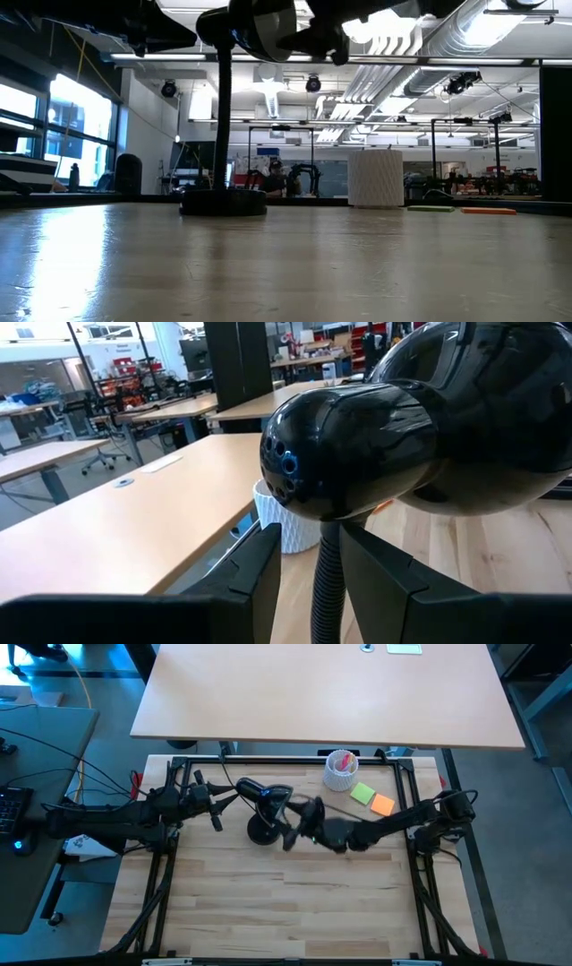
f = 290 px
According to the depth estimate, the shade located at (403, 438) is 9.9cm from the camera.
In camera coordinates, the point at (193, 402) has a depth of 324.7cm.
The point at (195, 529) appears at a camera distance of 72.3cm.
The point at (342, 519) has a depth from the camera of 10.7cm.
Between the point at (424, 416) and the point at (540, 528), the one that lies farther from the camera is the point at (540, 528).
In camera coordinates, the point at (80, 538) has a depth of 76.8cm.
